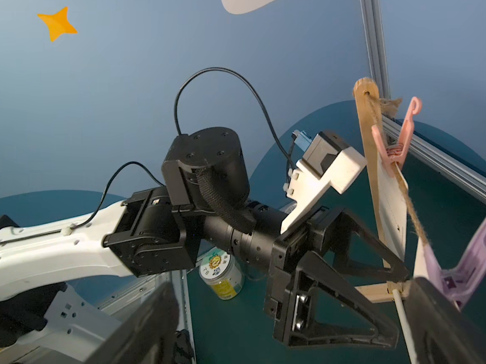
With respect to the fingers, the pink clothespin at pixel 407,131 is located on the right.
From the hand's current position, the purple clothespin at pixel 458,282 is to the right.
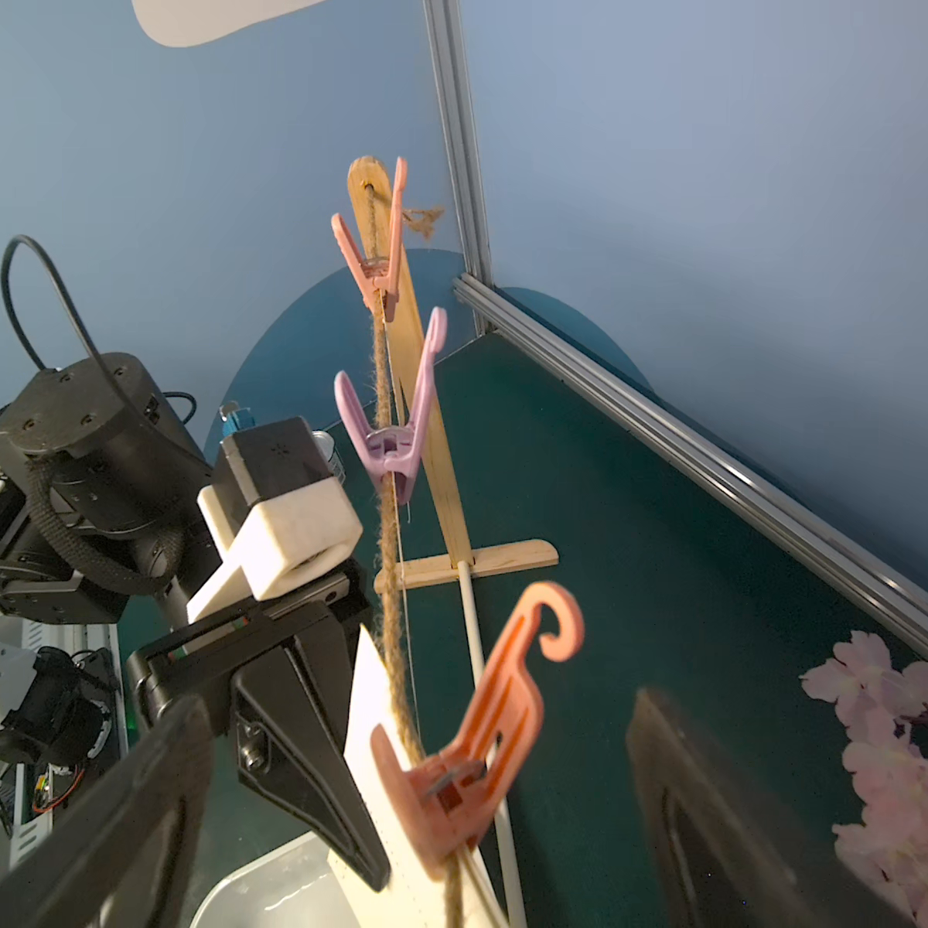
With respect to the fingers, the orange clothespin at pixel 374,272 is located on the left.
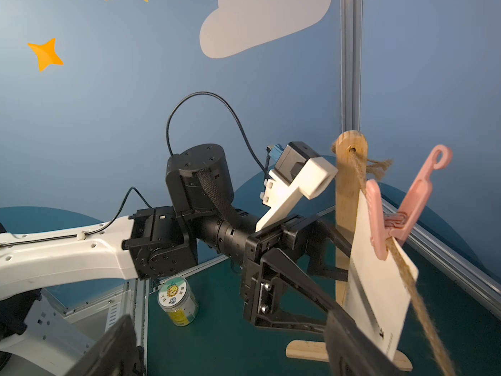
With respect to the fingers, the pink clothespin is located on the right.
